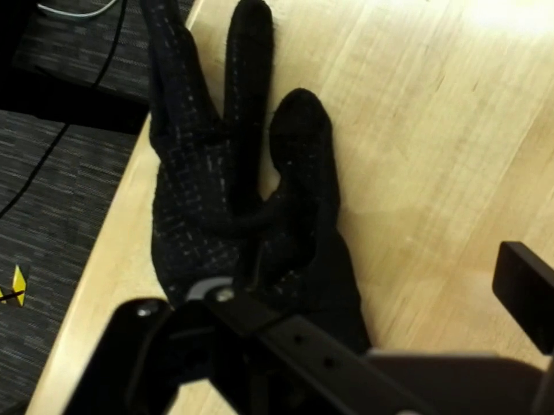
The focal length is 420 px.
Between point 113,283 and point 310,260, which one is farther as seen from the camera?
point 113,283

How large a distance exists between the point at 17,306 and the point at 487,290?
1670mm

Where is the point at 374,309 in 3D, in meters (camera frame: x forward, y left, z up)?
(0.214, -0.050, -0.052)

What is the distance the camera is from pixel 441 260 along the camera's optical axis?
20.4cm

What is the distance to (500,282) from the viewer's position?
152 millimetres

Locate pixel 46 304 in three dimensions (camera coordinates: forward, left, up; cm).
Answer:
(147.7, 77.1, -32.7)

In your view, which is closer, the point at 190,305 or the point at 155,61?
the point at 190,305

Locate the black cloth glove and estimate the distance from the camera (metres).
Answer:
(206, 212), 0.195 metres

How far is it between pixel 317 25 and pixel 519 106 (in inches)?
4.18

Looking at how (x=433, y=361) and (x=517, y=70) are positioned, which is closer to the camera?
(x=433, y=361)

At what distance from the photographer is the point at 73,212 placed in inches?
55.82

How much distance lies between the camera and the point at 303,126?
206 millimetres

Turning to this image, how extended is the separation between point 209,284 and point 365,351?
84mm

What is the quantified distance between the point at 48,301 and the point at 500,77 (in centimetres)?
159.1

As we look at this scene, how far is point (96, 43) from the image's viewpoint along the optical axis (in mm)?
1338

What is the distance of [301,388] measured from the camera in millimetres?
80

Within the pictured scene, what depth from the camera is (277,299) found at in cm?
19.9

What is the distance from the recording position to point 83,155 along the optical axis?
4.556 feet
